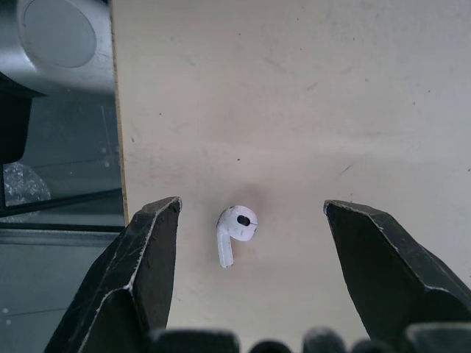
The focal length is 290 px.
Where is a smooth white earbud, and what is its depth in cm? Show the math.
Location: (238, 222)
Endpoints: (218, 250), (248, 208)
Size in pixels = √((248 − 218)² + (250 − 208)²) = 52 px
Physical size ≈ 2.6 cm
Distance from the camera = focal length × physical size ÷ size in pixels = 290 × 2.6 ÷ 52 = 14.5 cm
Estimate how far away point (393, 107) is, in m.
0.128
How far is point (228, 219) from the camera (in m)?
0.136
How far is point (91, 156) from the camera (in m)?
0.833
